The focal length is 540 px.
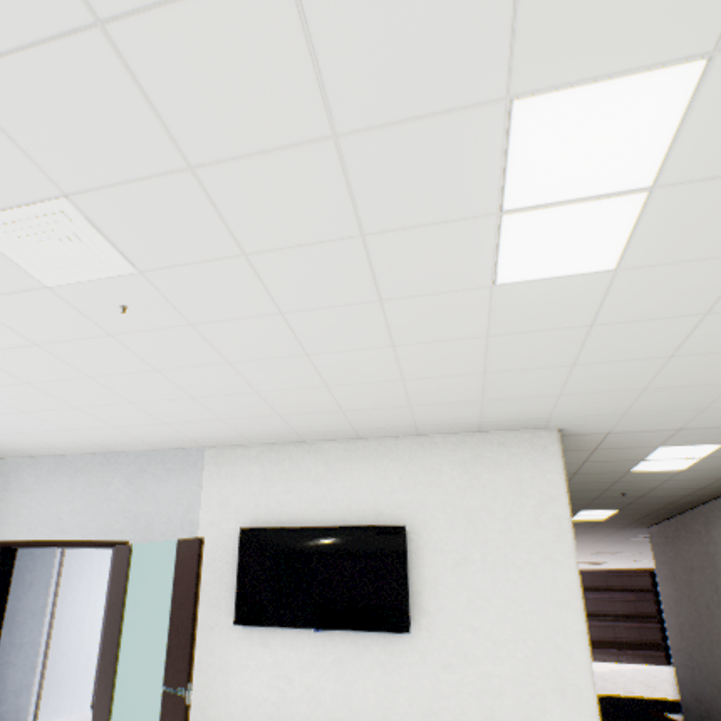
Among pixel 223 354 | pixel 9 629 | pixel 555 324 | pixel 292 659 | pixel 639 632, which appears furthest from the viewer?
pixel 639 632

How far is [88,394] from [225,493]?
5.34 ft

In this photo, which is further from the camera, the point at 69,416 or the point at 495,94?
the point at 69,416

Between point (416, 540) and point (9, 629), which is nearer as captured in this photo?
point (416, 540)

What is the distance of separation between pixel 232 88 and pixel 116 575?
14.3 ft

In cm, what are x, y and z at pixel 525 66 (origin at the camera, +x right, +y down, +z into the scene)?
(43, -77, 159)

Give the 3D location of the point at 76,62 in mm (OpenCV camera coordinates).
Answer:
(-782, -807, 1458)

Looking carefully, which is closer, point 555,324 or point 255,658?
point 555,324

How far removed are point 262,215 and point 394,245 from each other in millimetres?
553

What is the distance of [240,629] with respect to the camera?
166 inches

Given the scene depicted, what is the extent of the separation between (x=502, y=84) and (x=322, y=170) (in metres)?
0.58

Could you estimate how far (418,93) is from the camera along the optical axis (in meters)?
1.63

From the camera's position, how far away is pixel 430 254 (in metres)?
2.32

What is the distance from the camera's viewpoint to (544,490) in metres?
4.32

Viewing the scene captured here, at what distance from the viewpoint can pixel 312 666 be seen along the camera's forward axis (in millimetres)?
4019

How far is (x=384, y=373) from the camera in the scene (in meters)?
3.43

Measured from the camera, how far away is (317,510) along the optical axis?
4.54m

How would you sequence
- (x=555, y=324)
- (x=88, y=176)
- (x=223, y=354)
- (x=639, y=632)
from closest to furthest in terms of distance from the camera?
(x=88, y=176) < (x=555, y=324) < (x=223, y=354) < (x=639, y=632)

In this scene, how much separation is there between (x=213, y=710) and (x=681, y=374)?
13.6 feet

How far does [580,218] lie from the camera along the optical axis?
2.17m

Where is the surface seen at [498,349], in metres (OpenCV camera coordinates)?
(0.76, -0.04, 3.17)

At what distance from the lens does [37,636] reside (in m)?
5.53

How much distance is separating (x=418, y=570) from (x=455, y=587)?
30 centimetres
